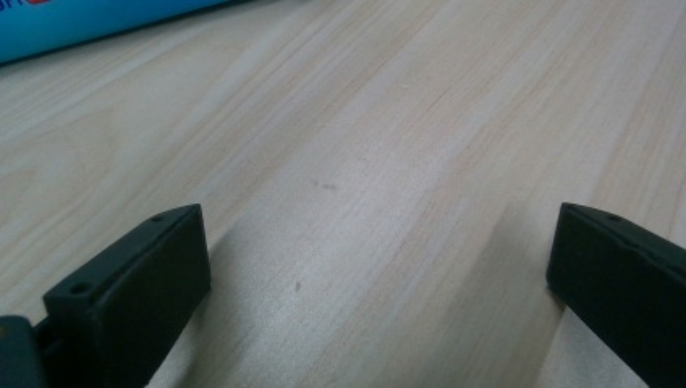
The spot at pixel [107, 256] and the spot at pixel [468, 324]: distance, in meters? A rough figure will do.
0.08 m.
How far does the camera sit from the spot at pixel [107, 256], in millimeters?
62 mm.
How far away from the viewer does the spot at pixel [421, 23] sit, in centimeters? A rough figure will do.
14 cm.
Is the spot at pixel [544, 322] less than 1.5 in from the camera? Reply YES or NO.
NO.
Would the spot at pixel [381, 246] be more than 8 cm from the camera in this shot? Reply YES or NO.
YES.
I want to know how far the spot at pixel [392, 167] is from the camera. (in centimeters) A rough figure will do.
11 cm.
